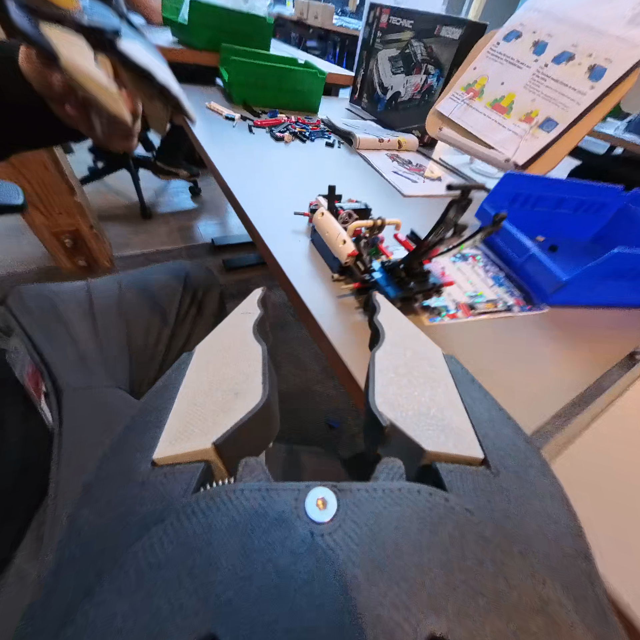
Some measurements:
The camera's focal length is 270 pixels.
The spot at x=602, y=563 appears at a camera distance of twelve centimetres.
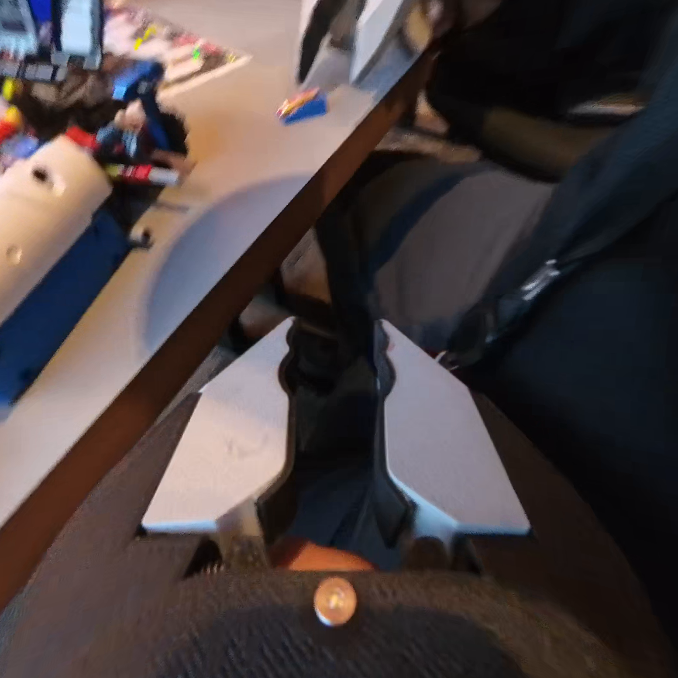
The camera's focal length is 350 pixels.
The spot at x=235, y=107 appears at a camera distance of twenty-six centimetres.
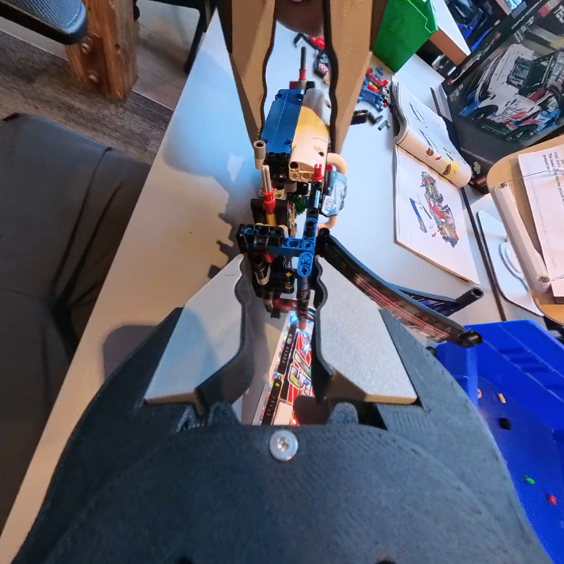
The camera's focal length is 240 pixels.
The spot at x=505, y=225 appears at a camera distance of forty-four centimetres.
